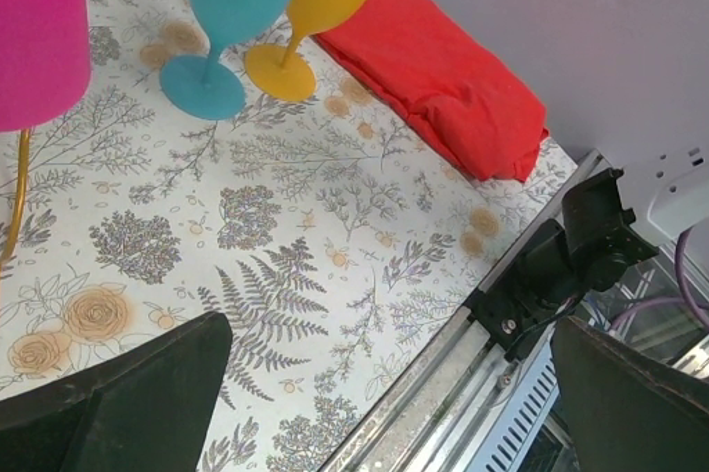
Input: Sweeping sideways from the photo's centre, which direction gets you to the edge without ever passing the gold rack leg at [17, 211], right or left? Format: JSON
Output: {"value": "right"}
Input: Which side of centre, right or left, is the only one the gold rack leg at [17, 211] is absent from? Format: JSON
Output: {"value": "right"}
